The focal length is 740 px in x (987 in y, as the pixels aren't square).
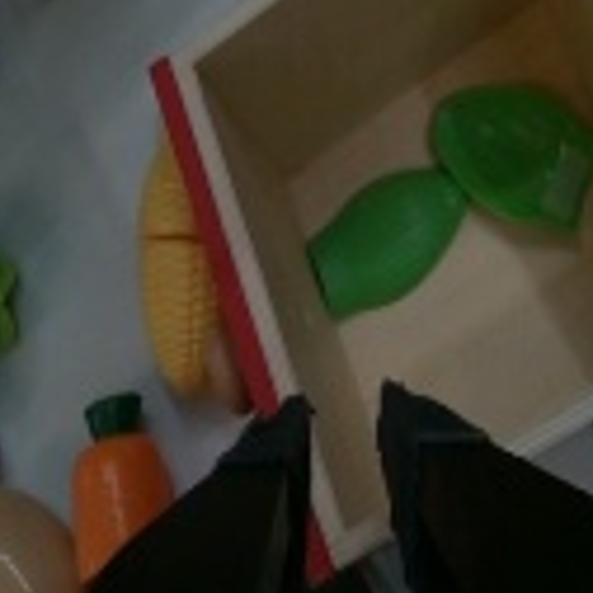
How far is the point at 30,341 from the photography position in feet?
0.977

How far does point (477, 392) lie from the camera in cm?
24.8

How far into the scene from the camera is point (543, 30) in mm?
261

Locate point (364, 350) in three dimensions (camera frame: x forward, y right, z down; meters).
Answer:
(0.260, 0.024, 0.014)

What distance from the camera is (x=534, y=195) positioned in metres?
0.243

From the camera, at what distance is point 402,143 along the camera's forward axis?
10.50 inches

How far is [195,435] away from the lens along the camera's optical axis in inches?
10.77

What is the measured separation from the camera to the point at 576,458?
0.241 m

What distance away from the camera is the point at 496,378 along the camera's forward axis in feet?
0.810

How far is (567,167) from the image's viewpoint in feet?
0.793

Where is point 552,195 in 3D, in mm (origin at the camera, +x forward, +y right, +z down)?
(242, 84, -25)

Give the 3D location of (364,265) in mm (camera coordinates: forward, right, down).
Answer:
(252, 23, -8)
